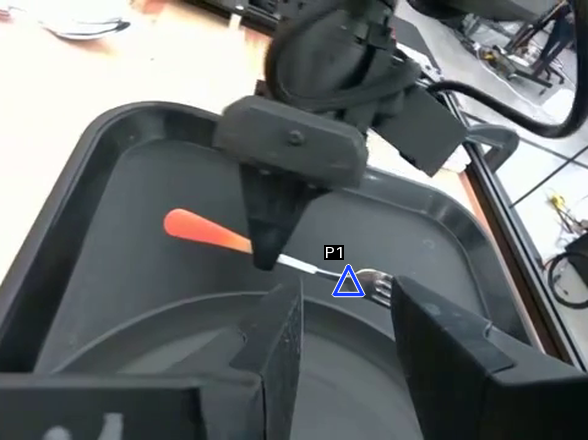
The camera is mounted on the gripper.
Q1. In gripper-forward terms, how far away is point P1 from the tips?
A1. 16.7 centimetres.

